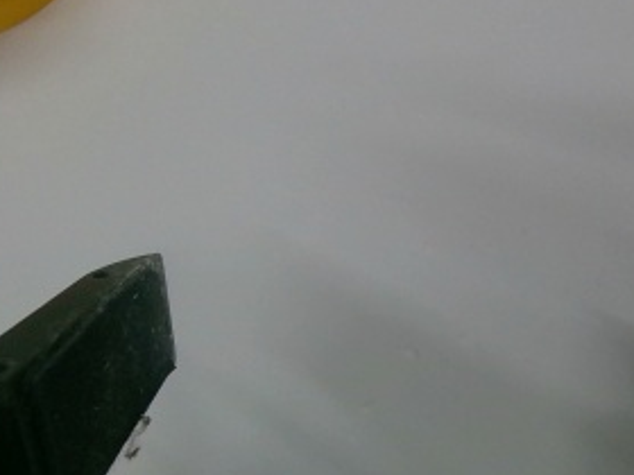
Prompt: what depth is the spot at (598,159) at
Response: About 11.5 cm from the camera.

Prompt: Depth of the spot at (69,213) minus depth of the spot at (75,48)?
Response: Depth difference is -4.7 cm.

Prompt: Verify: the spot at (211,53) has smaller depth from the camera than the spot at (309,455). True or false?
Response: False

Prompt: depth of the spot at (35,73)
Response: Its depth is about 21.6 cm.

